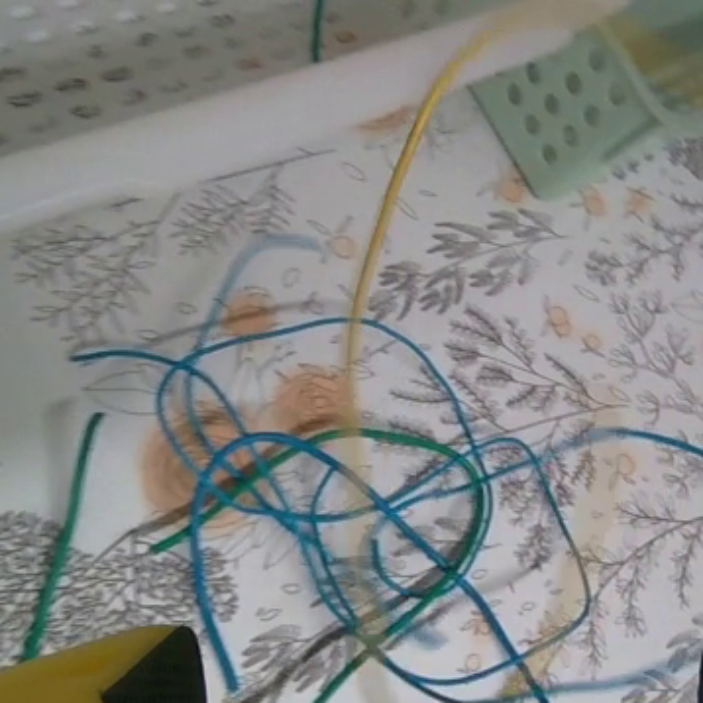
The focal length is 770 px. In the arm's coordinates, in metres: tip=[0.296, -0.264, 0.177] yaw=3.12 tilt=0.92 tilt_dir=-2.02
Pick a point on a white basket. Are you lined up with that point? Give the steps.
White basket: at (20, 65)
Where the gripper would land, going straight down: (195, 664)
Error right in the image ≈ -0.077 m
Error up in the image ≈ 0.182 m
Image right, in the arm's axes = (cos(yaw), sin(yaw)) = (cos(3.12), sin(3.12)) = (-1.000, 0.022)
Image up, in the arm's axes = (-sin(yaw), cos(yaw)) = (-0.022, -1.000)
Move = error right · image right + error up · image up = -0.077 · (-1.000, 0.022) + 0.182 · (-0.022, -1.000) = (0.073, -0.184) m
Goal = tip + move = (0.296, -0.264) + (0.073, -0.184) = (0.369, -0.448) m
Length of the move = √(0.073² + (-0.184)²) = 0.198 m
Lined up (within 0.02 m)? 0.198 ≥ 0.02, so no
